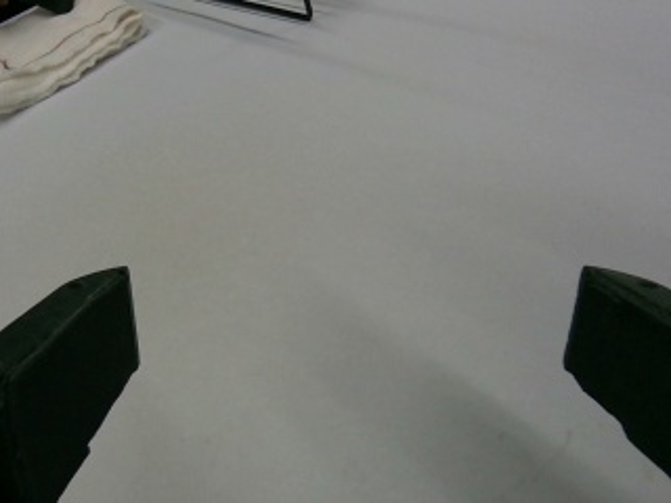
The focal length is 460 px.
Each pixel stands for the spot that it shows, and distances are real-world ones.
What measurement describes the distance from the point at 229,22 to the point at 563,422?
346 mm

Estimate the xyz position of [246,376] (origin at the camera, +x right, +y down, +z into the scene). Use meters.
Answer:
(-0.031, 0.044, 0.158)

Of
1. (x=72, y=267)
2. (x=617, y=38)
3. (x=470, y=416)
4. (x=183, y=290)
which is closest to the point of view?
(x=470, y=416)

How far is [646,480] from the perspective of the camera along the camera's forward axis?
12.1cm

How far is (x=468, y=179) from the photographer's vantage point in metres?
0.200

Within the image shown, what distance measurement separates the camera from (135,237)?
21.4 cm

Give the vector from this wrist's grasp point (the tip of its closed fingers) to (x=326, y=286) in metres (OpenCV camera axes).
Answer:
(-0.006, 0.007, 0.064)

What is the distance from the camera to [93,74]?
33.9cm

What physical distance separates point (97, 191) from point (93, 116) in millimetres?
87

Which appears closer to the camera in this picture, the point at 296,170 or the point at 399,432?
the point at 399,432

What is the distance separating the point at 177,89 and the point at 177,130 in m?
0.051

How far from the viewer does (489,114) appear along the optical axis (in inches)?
8.83

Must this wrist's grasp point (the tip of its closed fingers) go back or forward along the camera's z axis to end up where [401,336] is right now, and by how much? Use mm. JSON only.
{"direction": "forward", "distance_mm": 46}

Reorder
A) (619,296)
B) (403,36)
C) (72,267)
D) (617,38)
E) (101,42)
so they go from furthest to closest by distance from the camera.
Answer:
1. (101,42)
2. (403,36)
3. (617,38)
4. (72,267)
5. (619,296)

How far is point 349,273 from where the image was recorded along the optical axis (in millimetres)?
179

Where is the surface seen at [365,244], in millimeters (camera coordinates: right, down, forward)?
(12, -3, 187)

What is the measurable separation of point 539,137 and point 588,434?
130 millimetres

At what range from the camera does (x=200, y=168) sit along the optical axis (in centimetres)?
23.9

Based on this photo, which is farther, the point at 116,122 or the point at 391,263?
the point at 116,122

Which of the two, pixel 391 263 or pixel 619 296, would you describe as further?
pixel 391 263

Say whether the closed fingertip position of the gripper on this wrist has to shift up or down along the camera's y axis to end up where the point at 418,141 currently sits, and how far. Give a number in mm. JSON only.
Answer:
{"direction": "up", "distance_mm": 59}

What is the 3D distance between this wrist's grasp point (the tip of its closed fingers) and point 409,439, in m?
0.058

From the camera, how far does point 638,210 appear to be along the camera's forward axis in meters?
0.174

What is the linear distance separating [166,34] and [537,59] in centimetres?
27.7

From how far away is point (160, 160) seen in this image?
0.823 ft

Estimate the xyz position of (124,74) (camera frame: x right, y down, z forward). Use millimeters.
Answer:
(-156, -132, 327)

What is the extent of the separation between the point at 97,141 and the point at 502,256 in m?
0.246
